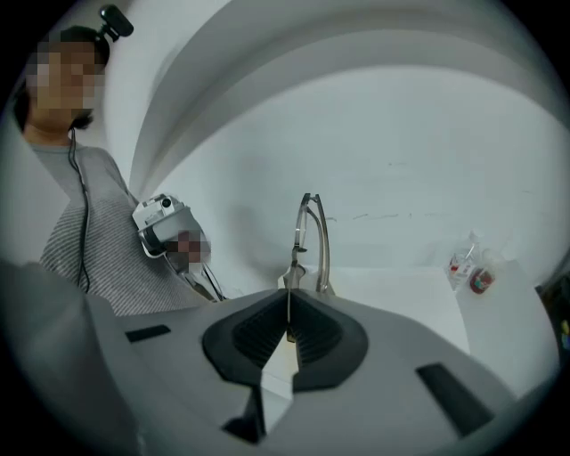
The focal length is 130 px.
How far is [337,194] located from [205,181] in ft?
1.99

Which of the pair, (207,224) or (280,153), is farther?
(207,224)

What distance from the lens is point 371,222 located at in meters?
0.36

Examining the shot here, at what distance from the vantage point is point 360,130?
0.878 ft

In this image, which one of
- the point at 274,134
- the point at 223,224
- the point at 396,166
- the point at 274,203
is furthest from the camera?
the point at 223,224

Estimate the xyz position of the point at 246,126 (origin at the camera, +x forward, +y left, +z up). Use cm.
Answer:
(37.7, 13.3, 33.0)

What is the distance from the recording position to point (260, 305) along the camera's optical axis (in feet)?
0.27

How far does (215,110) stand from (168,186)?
72.8cm

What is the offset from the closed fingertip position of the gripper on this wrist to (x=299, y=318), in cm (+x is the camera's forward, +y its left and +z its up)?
(-1.6, -1.7, -1.8)

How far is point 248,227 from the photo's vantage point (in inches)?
24.23

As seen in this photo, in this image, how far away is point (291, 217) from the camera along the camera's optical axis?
0.49 metres

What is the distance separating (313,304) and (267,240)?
1.738 ft

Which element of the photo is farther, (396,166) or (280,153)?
(280,153)

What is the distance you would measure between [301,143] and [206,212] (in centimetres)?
64.9

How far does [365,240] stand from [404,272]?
0.20 meters

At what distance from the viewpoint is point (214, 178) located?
0.56 meters

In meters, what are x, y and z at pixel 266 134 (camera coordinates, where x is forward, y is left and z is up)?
(0.373, 0.062, 0.284)

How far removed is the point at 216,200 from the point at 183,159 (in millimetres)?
311

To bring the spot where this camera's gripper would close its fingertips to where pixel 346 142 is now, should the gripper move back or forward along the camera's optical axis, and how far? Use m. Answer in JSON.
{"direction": "forward", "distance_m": 0.191}

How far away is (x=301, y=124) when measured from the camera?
1.045ft

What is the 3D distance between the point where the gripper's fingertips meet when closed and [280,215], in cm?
40.8

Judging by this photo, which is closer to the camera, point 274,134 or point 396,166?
point 396,166

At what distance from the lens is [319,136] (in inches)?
12.58

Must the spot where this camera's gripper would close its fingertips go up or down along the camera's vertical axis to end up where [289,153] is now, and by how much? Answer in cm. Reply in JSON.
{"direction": "up", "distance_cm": 27.2}

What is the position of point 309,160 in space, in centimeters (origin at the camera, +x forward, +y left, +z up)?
(36.8, -6.7, 18.9)

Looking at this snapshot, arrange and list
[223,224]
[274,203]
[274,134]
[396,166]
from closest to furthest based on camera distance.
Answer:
[396,166]
[274,134]
[274,203]
[223,224]

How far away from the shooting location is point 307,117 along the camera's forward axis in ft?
0.99
